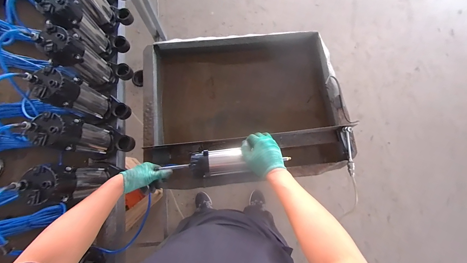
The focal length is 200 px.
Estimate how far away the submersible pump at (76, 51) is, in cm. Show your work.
Edges: (40, 31), (116, 80)
Actual size: about 30.0 cm
Size in pixels = sqrt((116 - 40)^2 + (80 - 31)^2) = 90 px
Depth = focal length * actual size / size in pixels = 200 * 30.0 / 90 = 66.7 cm
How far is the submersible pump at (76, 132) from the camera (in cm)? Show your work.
Edges: (19, 123), (134, 146)
Actual size: about 35.1 cm
Size in pixels = sqrt((134 - 19)^2 + (146 - 123)^2) = 117 px
Depth = focal length * actual size / size in pixels = 200 * 35.1 / 117 = 60.0 cm
